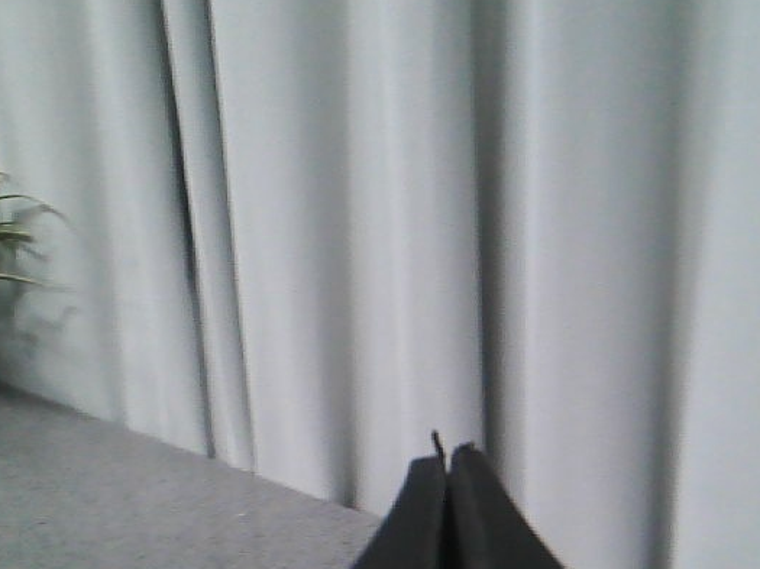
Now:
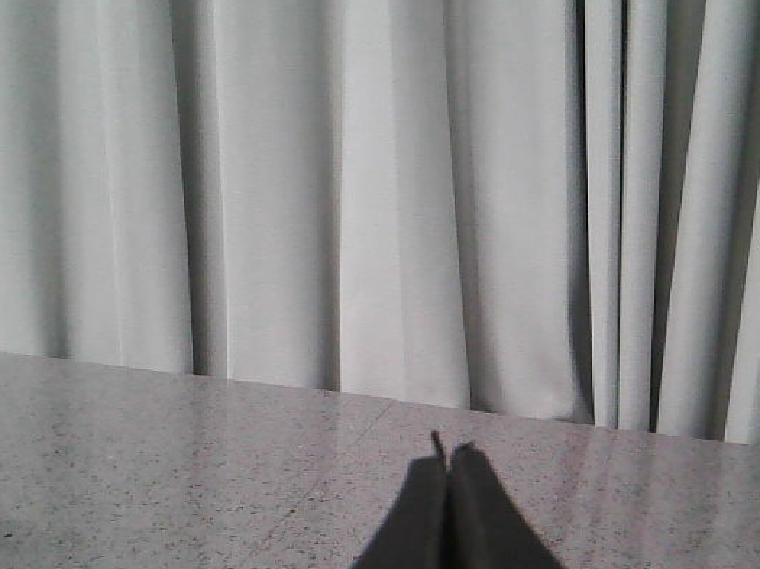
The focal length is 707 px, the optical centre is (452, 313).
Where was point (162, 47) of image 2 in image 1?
[456, 164]
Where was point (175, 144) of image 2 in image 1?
[470, 280]
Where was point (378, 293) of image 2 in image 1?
[746, 508]
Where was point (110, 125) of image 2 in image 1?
[396, 265]
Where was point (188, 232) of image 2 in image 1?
[484, 382]
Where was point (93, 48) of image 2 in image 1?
[377, 164]
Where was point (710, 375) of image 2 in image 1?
out of view
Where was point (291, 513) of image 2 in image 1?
out of view
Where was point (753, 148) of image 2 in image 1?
out of view
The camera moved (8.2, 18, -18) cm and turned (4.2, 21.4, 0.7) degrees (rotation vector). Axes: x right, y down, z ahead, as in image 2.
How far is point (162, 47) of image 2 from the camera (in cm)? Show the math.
Match in image 1: (456, 164)
Lens distortion: small
Corrected for the turn = (456, 164) rotated by (-4.2, -21.4, -0.7) degrees = (180, 211)
Disparity in y = 211 - 47 = 164 px
Pixels from centre = 211 - 313 = -102 px
Depth = (focal length * move down - pixels from centre * move ahead) / disparity = (707 * 18 - (-102) * (-18)) / 164 = (12726 - 1836) / 164 = 10890 / 164 = 66.4 cm
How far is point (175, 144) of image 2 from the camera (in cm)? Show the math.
Match in image 1: (470, 280)
Lens distortion: small
Corrected for the turn = (470, 280) rotated by (-4.2, -21.4, -0.7) degrees = (195, 334)
Disparity in y = 334 - 144 = 190 px
Pixels from centre = 334 - 313 = 21 px
Depth = (focal length * move down - pixels from centre * move ahead) / disparity = (707 * 18 - 21 * (-18)) / 190 = (12726 - (-378)) / 190 = 13104 / 190 = 69.0 cm
